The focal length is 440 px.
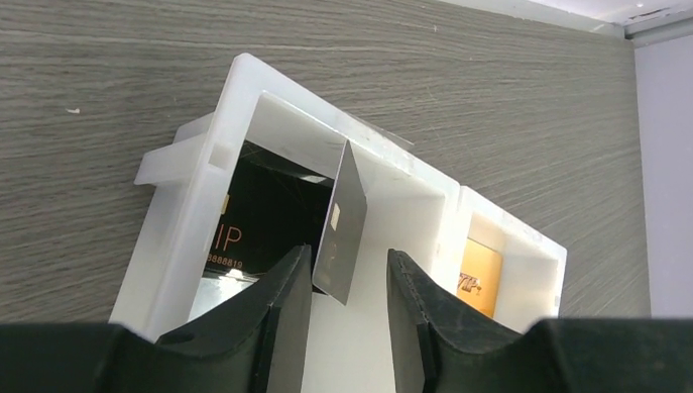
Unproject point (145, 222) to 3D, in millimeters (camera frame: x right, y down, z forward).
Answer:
(-85, 11, 186)

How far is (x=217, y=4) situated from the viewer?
214 mm

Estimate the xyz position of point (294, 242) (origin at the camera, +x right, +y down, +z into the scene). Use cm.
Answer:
(-2.3, 2.1, 19.4)

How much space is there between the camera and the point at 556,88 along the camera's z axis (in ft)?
1.435

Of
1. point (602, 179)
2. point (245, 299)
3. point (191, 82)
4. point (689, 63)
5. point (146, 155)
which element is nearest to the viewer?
point (245, 299)

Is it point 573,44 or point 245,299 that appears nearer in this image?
point 245,299

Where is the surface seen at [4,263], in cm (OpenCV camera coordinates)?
(-12.6, 2.4, 16.1)

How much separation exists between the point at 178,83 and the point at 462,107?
0.708 feet

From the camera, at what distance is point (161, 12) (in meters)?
0.197

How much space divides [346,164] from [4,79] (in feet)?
0.425

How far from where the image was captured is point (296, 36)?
0.795 feet

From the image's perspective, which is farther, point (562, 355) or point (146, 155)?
point (146, 155)

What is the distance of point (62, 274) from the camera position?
172 mm

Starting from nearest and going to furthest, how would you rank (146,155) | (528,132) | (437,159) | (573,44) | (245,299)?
1. (245,299)
2. (146,155)
3. (437,159)
4. (528,132)
5. (573,44)

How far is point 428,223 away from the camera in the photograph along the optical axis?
7.90 inches

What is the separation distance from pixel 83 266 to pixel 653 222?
2.391 ft

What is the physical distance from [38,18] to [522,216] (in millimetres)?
366

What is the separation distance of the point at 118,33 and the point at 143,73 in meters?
0.018

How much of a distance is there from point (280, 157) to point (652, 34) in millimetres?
643

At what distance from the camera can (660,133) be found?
618 mm

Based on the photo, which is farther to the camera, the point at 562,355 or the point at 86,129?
the point at 86,129

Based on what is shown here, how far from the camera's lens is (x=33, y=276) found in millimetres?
166

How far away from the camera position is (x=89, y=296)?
0.584ft
